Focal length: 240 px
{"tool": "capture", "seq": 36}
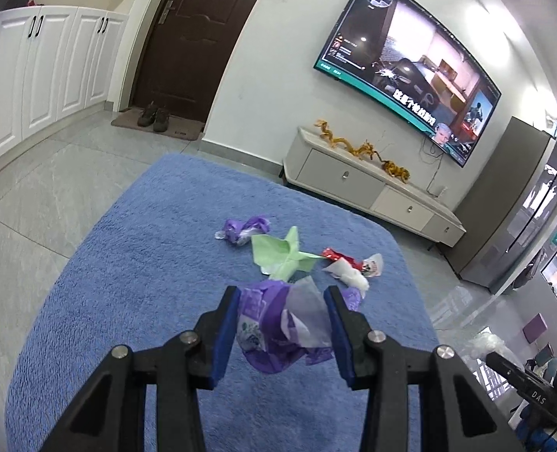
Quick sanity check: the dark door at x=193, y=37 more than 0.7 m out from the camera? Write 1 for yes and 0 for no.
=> 1
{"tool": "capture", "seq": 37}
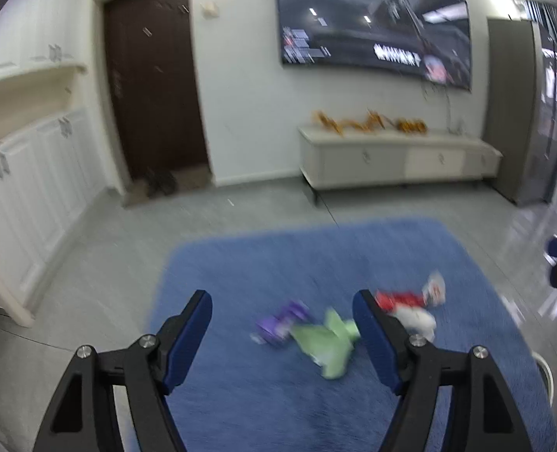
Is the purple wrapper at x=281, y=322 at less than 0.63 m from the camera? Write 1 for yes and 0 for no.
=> 1
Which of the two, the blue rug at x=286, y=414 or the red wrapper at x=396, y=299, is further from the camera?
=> The red wrapper.
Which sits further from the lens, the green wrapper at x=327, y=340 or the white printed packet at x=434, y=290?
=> The white printed packet.
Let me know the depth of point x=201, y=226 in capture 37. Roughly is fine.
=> 1.3 m.
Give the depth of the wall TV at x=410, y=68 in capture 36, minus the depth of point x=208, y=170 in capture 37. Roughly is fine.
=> -0.9 m.
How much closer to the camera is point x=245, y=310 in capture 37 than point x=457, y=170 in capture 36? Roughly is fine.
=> 1.4 m.
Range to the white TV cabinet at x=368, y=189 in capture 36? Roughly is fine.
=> 1.5 m.
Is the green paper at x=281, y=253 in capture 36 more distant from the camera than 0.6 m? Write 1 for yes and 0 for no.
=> 0
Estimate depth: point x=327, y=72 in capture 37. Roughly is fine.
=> 1.2 m.
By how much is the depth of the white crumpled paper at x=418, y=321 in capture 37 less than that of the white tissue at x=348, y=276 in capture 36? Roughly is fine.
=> 0.1 m.
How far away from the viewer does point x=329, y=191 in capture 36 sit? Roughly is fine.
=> 1.5 m.
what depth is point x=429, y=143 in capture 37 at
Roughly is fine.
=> 1.3 m.
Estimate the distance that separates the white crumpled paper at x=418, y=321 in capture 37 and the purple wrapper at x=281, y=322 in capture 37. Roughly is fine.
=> 0.2 m.
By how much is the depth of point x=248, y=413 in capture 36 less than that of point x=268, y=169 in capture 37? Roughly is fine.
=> 1.4 m.
